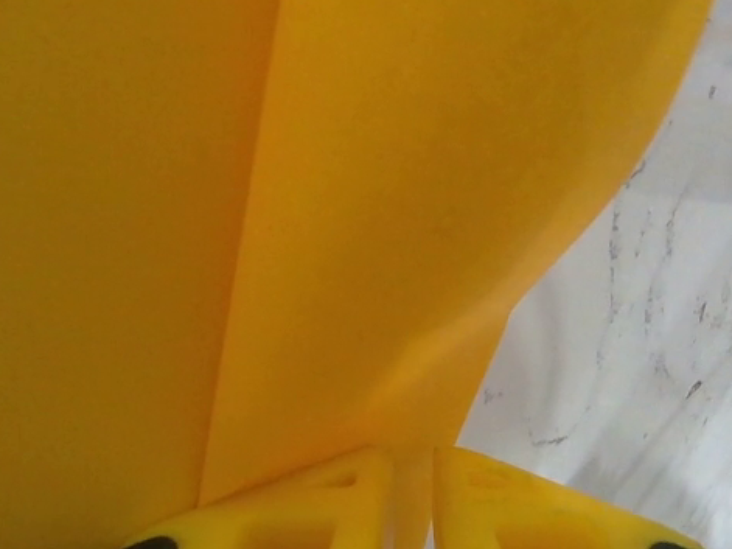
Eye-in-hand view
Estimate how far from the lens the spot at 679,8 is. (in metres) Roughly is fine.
0.12
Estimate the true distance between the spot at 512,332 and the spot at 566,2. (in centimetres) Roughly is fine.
6
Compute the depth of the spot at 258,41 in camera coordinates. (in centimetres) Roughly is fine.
6
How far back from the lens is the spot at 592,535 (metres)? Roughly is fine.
0.06
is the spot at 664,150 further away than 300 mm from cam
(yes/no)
no
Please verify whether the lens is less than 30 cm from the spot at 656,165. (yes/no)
yes
